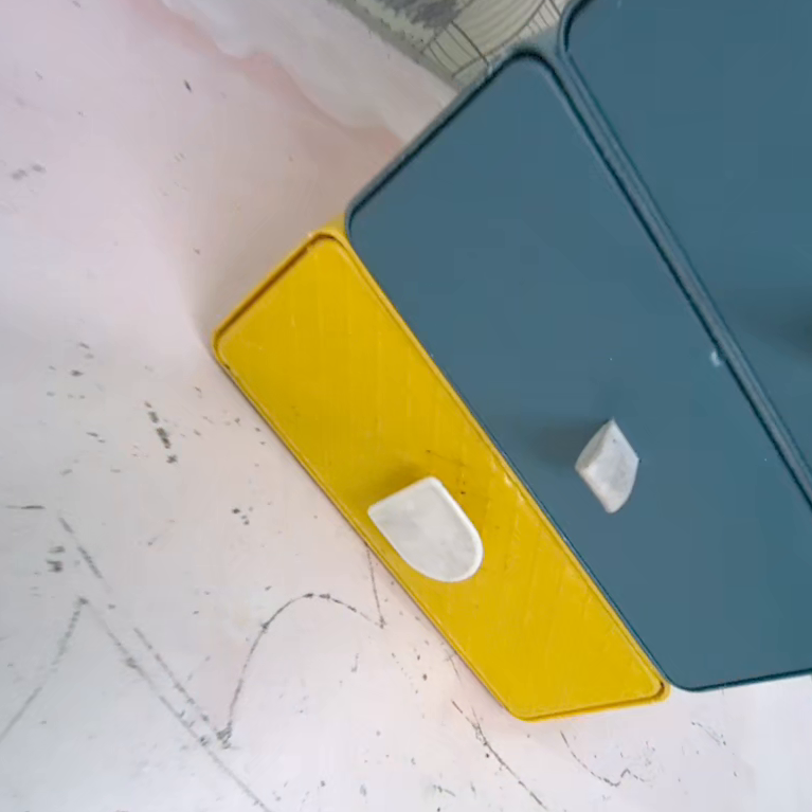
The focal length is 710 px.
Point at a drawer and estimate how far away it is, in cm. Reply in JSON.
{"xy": [498, 234], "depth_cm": 17.9}
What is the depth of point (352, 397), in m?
0.231
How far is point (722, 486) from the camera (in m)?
0.195
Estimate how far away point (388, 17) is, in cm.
44.3
